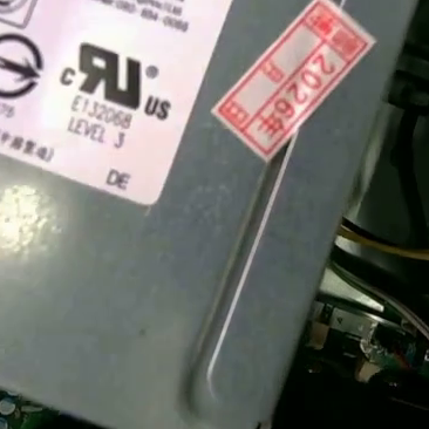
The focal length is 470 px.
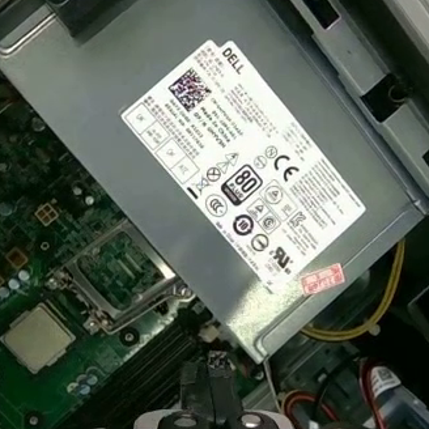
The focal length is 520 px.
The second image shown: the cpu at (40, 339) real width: 1.3 inches
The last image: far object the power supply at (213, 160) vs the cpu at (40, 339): The cpu
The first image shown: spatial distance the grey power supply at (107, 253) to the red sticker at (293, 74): 0.9 inches
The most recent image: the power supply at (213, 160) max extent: 4.6 inches
